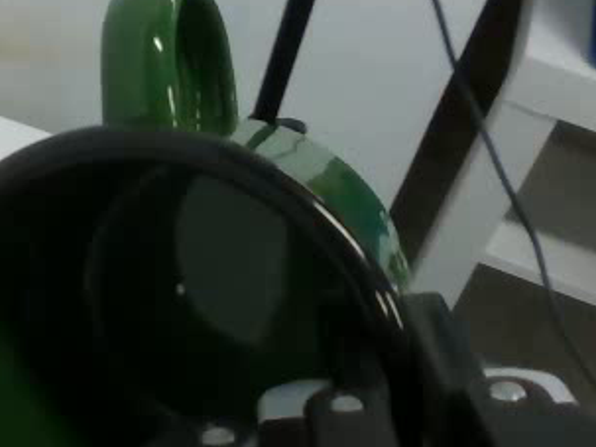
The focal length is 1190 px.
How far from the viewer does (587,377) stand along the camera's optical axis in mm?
1402

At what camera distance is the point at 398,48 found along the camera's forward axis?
1084 millimetres

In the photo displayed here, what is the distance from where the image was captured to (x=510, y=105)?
3.612 feet

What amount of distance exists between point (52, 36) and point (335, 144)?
297 mm

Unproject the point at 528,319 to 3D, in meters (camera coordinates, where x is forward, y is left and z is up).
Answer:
(1.508, -0.282, -0.119)

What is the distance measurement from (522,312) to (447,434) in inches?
54.30

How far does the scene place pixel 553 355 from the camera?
1.475 m

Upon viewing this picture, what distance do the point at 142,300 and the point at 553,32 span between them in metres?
0.910

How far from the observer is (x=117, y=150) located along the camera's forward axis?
0.182 metres

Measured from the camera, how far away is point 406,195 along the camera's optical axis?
63.10 inches

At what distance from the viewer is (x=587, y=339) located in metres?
1.482

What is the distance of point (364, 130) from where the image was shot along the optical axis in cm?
115.8

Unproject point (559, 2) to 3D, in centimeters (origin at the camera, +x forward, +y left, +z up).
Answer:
(114.8, -24.3, 20.7)

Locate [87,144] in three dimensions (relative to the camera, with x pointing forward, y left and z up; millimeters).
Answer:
(182, 33, 12)

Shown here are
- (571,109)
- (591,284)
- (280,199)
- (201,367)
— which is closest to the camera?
(280,199)

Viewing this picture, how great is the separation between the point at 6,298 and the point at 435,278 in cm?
103.9

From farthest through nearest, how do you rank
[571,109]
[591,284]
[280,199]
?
[591,284], [571,109], [280,199]

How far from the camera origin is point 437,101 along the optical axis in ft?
3.690

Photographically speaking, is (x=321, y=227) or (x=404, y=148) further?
(x=404, y=148)

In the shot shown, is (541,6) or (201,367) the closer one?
(201,367)

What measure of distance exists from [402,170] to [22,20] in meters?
0.400

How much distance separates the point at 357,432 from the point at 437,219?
3.602 ft
